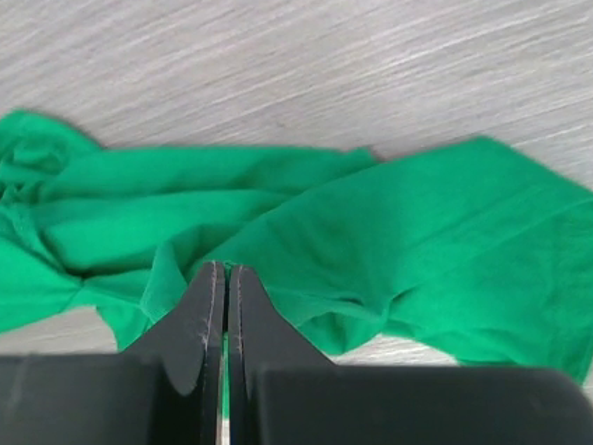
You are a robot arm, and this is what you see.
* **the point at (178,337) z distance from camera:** 8.8 centimetres
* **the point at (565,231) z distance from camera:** 29.5 centimetres
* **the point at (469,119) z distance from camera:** 31.8 centimetres
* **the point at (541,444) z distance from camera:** 3.4 centimetres
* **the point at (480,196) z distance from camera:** 29.7 centimetres
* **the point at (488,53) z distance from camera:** 31.2 centimetres
